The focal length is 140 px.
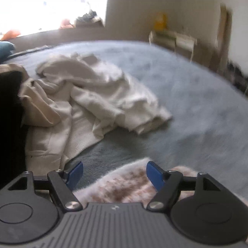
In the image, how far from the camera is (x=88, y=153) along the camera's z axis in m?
0.21

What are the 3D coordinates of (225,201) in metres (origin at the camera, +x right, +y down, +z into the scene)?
(0.056, 0.040, 0.055)

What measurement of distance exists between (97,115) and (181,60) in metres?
0.81

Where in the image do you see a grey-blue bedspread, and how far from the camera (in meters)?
(199,106), 0.365 meters

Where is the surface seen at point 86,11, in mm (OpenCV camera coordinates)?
(-503, -1670, 1558)

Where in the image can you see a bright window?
[46,14]

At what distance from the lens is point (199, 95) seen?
0.42 m

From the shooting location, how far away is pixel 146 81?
0.44 metres

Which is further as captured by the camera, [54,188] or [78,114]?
[78,114]

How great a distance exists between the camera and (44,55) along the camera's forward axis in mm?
648

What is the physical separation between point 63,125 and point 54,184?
181 mm

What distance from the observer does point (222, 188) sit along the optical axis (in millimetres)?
67

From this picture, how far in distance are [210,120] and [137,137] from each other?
0.695ft

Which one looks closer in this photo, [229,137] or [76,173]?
[76,173]

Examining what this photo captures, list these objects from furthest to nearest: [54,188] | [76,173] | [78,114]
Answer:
[78,114]
[76,173]
[54,188]

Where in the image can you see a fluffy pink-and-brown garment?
(123,187)

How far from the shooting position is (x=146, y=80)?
1.467ft

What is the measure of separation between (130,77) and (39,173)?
1.195 feet

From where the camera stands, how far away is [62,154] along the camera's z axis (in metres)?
0.20

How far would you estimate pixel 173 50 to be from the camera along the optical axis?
1615 mm
